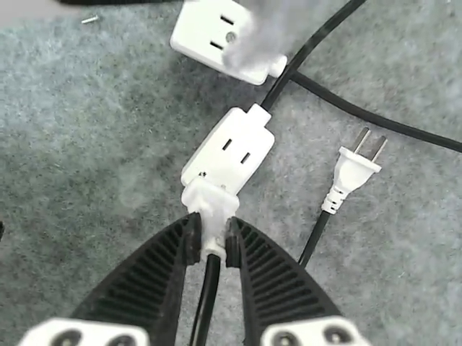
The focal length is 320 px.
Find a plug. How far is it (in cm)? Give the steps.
Pixel: (355, 169)
Opposite edges: (339, 158), (363, 183)
Size in the image = √((363 − 339)² + (183 − 158)²) = 35 px
Real size ≈ 2.0 cm
Depth = focal length × real size / size in the image = 320 × 2.0 / 35 = 18.3 cm
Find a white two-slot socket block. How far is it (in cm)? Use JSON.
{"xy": [207, 24], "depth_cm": 14.9}
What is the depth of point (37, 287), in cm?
19.8
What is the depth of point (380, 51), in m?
0.180
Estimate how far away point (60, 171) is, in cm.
18.2
